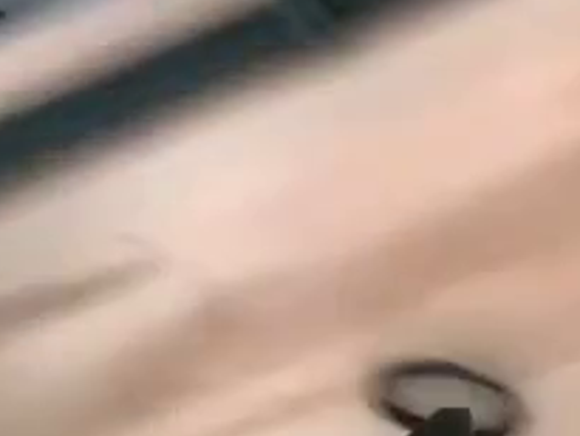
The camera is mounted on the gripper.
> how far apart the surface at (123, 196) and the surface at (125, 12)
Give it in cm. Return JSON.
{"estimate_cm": 6.4}
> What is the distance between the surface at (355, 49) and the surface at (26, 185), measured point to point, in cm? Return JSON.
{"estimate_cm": 12.7}
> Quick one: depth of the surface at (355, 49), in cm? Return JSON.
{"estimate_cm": 33.5}
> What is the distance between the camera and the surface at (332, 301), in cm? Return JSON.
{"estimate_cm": 33.7}
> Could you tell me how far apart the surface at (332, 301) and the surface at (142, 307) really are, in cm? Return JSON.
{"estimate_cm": 6.8}
